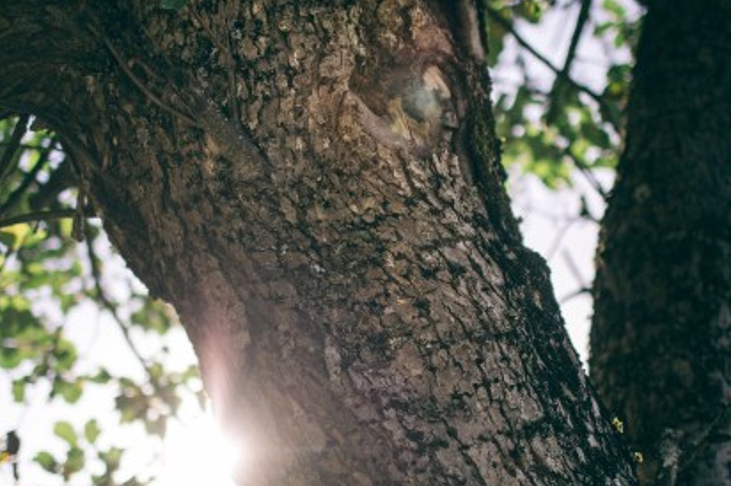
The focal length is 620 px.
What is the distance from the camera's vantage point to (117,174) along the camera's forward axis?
1418 millimetres

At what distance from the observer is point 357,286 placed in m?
1.13

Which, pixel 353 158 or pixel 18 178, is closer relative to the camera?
pixel 353 158

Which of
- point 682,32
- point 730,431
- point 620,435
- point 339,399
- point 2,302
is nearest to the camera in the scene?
point 339,399

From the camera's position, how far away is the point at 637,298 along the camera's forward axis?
2083 mm

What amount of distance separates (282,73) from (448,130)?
367 mm

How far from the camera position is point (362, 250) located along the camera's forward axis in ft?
3.80

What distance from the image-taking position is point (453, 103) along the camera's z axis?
1.37 meters

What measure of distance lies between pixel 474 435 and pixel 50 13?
4.58 feet

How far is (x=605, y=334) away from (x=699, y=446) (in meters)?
0.53

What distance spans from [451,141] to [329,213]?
13.3 inches

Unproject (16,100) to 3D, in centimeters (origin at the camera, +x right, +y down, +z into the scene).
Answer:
(-92, -37, 158)

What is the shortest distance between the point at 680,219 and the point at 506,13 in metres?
2.04

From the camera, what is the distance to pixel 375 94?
4.31 feet

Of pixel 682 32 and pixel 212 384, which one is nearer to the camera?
pixel 212 384

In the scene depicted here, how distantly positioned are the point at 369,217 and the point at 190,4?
0.66 meters

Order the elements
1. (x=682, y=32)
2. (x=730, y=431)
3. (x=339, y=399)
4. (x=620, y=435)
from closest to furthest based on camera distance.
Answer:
(x=339, y=399) < (x=620, y=435) < (x=730, y=431) < (x=682, y=32)

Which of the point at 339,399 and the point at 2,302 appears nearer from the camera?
the point at 339,399

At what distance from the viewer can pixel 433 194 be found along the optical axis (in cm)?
124

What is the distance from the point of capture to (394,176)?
1.22m

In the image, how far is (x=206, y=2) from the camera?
1369mm

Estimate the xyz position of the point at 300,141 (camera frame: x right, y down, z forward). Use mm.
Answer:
(-132, -203, 1238)

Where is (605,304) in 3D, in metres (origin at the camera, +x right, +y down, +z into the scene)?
(0.83, 0.21, 2.18)
